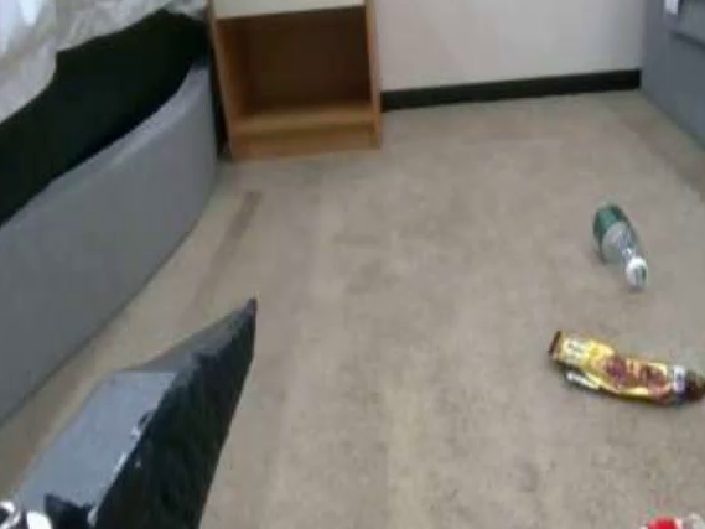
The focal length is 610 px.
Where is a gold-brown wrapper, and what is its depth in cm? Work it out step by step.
Pixel: (595, 367)
Endpoints: (548, 351), (700, 398)
Span in pixels = √((700 - 548)² + (398 - 351)²) = 159 px
True span ≈ 19.6 cm
Depth = focal length × true span / span in pixels = 610 × 19.6 / 159 = 75.2 cm
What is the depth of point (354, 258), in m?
1.133
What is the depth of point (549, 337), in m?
0.894
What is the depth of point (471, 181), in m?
1.403
